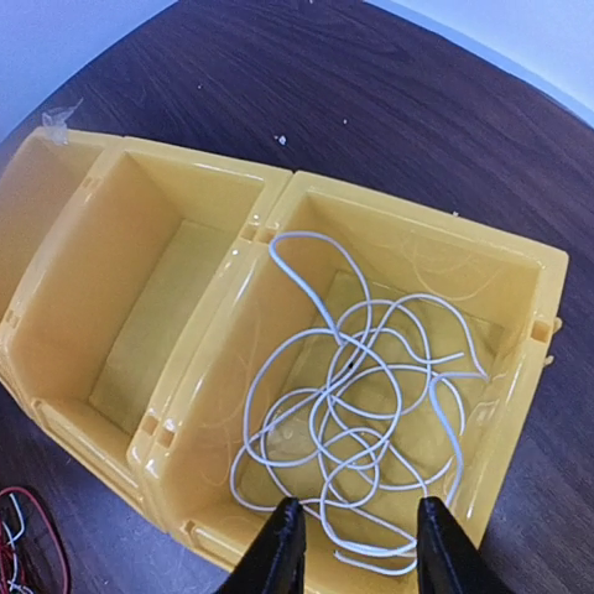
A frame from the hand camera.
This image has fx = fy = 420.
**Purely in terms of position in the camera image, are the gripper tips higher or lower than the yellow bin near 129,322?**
Lower

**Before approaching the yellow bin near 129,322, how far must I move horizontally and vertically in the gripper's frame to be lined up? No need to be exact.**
Left: 15 centimeters and down: 3 centimeters

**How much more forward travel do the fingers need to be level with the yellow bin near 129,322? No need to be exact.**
16 centimeters

